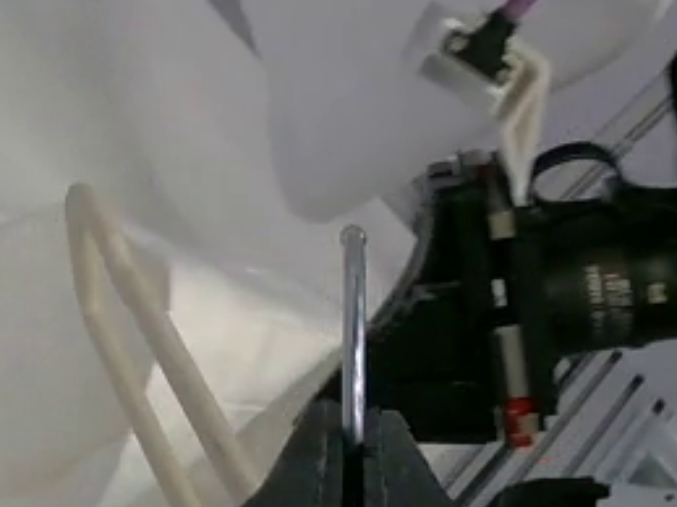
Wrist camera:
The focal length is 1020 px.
How far do you reckon the surface at (92, 66) is from the surface at (620, 361) (cm)? Round it.
=> It's about 52 cm.
Range to the surface at (273, 338) (cm)? Round it.
=> The depth is 37 cm.
In terms of depth, which comes first from the camera: the surface at (92, 66) or the surface at (620, 280)?
=> Going with the surface at (620, 280).
